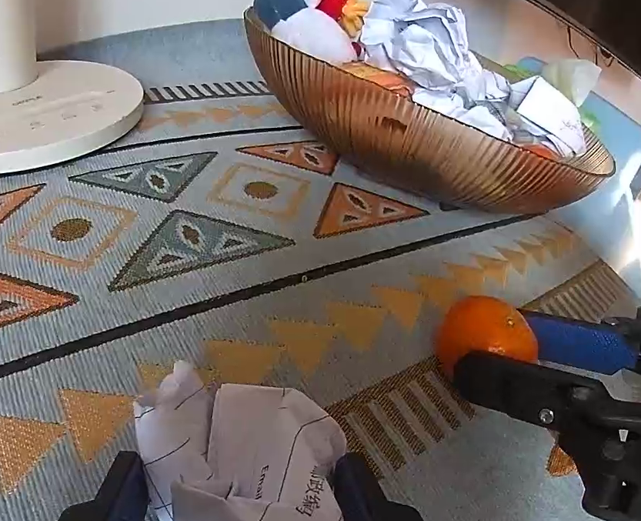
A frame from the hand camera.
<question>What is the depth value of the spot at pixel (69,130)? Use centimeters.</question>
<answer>Depth: 22.4 cm.</answer>
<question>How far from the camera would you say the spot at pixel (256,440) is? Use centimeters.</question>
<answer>Around 10.6 cm.</answer>
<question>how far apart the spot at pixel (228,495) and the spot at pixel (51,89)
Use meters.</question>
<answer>Best guess: 0.283 m.</answer>
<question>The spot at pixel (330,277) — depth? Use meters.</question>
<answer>The depth is 0.210 m.</answer>
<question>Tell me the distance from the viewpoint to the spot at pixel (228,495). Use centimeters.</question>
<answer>Approximately 9.5 cm.</answer>
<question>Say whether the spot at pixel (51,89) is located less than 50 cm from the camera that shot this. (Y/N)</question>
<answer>Y</answer>
